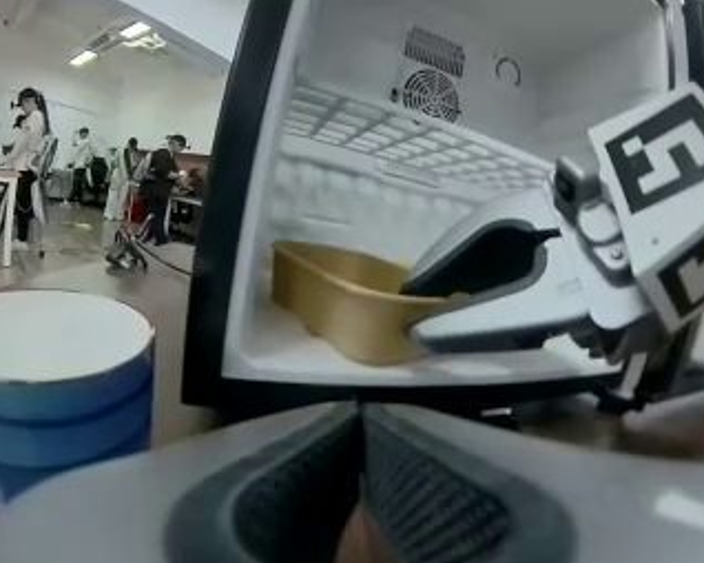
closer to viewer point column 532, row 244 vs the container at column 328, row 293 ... point column 532, row 244
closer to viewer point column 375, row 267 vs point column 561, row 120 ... point column 375, row 267
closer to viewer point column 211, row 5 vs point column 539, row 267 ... point column 539, row 267
